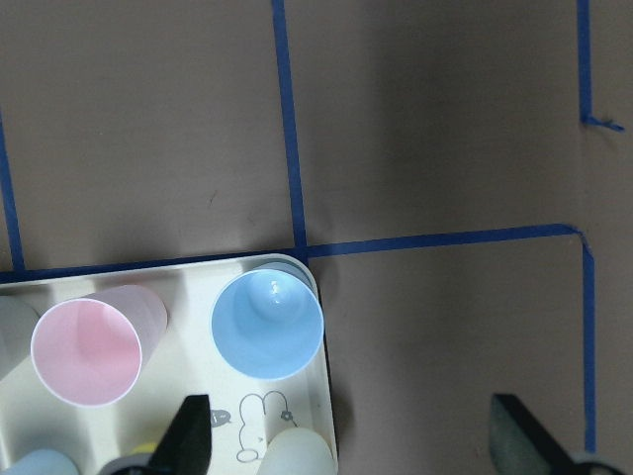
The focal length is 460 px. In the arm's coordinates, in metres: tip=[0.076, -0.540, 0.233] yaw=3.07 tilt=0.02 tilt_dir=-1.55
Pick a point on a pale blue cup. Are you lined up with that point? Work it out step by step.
Pale blue cup: pixel (267, 314)
Going straight down, the gripper lands at: (336, 282)
Error right in the image ≈ -0.058 m
Error up in the image ≈ -0.026 m
Image right, in the arm's axes = (cos(yaw), sin(yaw)) = (cos(3.07), sin(3.07)) = (-0.997, 0.072)
Image up, in the arm's axes = (-sin(yaw), cos(yaw)) = (-0.072, -0.997)
Move = error right × image right + error up × image up = -0.058 × (-0.997, 0.072) + (-0.026) × (-0.072, -0.997) = (0.060, 0.022) m
New position = tip + move = (0.076, -0.540) + (0.060, 0.022) = (0.136, -0.518) m
Distance to move = √(0.060² + 0.022²) = 0.064 m
Lined up (within 0.02 m)? 0.064 ≥ 0.02, so no
